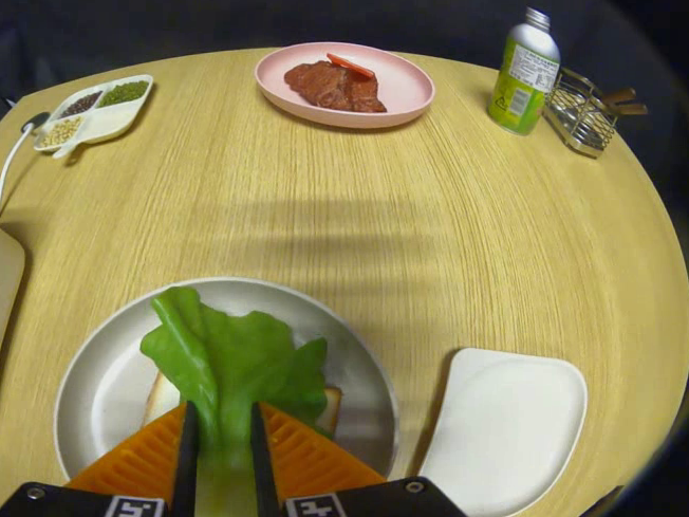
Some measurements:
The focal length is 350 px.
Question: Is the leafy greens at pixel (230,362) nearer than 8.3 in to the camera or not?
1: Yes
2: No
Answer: 1

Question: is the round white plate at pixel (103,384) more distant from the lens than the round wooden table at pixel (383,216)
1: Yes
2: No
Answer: 2

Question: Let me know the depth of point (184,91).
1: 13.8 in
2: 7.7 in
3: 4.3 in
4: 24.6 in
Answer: 1

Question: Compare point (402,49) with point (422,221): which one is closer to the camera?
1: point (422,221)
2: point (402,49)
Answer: 1

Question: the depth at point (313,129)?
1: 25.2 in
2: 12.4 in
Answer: 2

